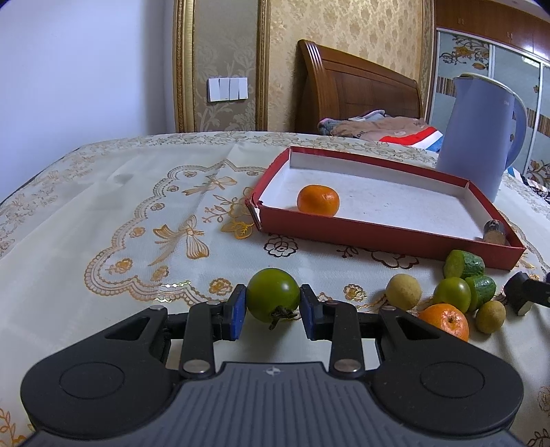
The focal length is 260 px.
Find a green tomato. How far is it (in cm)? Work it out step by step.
Pixel: (272, 291)
Opposite edges: (257, 319), (288, 273)
Apparent size = √((288 − 257)² + (319 − 273)²) = 55 px
Physical size ≈ 3.2 cm
Depth = focal length × physical size ÷ apparent size = 260 × 3.2 ÷ 55 = 15.1 cm
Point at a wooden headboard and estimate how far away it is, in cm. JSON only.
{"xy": [344, 86], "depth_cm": 122.0}
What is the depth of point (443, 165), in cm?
41.0
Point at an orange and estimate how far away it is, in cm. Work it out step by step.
Pixel: (316, 199)
Opposite edges: (297, 196), (339, 202)
Apparent size = √((339 − 297)² + (202 − 196)²) = 42 px
Physical size ≈ 4.5 cm
Depth = focal length × physical size ÷ apparent size = 260 × 4.5 ÷ 42 = 27.9 cm
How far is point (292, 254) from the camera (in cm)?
23.0
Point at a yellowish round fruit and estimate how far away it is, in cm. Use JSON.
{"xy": [404, 292], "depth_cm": 16.8}
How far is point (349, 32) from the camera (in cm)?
119.3
